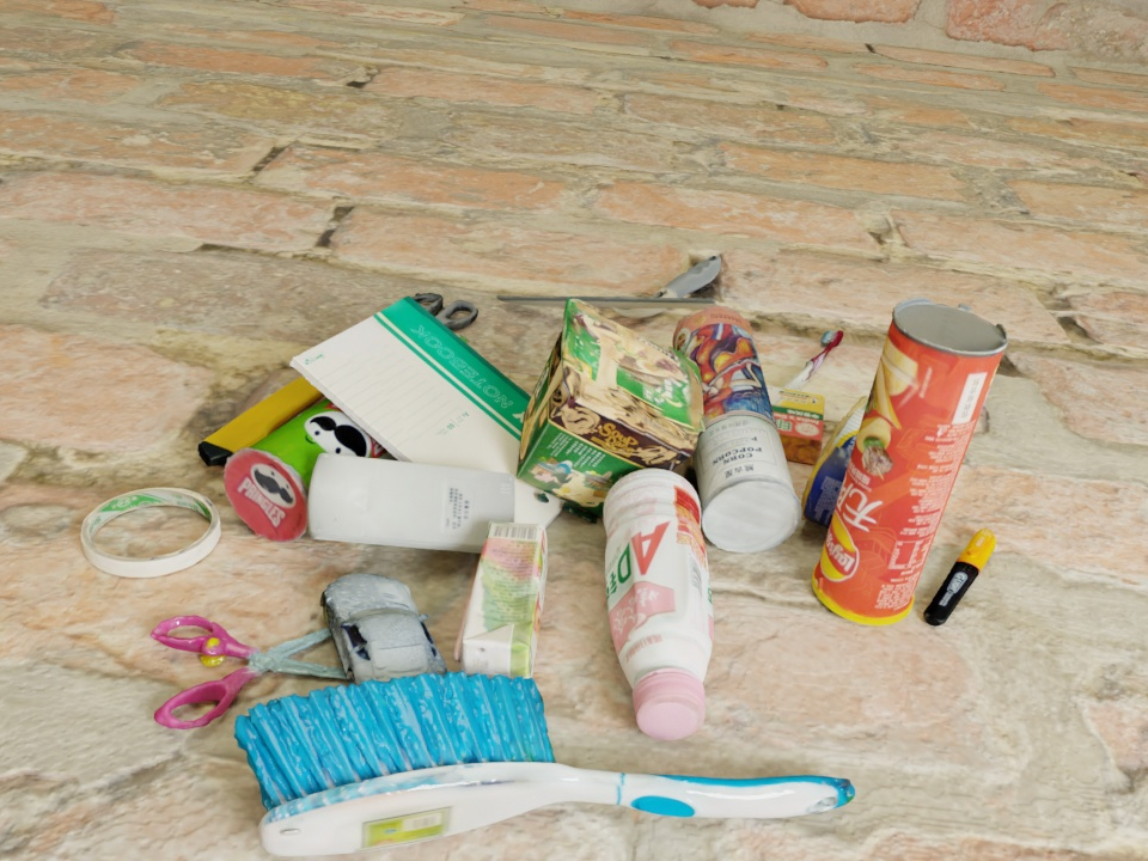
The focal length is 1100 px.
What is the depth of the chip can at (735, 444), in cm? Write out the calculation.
Edges: (717, 306), (757, 552)
True span across the view ≈ 19.3 cm
Span in pixels = sqrt((757 - 717)^2 + (552 - 306)^2) = 249 px
Distance from the camera = focal length * true span / span in pixels = 1100 * 19.3 / 249 = 85.3 cm
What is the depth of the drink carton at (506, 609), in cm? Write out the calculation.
Edges: (514, 522), (492, 675)
True span across the view ≈ 9.4 cm
Span in pixels = sqrt((514 - 492)^2 + (675 - 522)^2) = 155 px
Distance from the camera = focal length * true span / span in pixels = 1100 * 9.4 / 155 = 66.7 cm
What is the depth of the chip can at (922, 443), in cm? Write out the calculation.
Edges: (955, 308), (860, 622)
True span across the view ≈ 21.1 cm
Span in pixels = sqrt((955 - 860)^2 + (622 - 308)^2) = 328 px
Distance from the camera = focal length * true span / span in pixels = 1100 * 21.1 / 328 = 70.8 cm
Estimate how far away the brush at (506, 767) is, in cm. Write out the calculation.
Edges: (259, 838), (854, 787)
True span across the view ≈ 31.4 cm
Span in pixels = sqrt((854 - 259)^2 + (838 - 787)^2) = 597 px
Distance from the camera = focal length * true span / span in pixels = 1100 * 31.4 / 597 = 57.9 cm
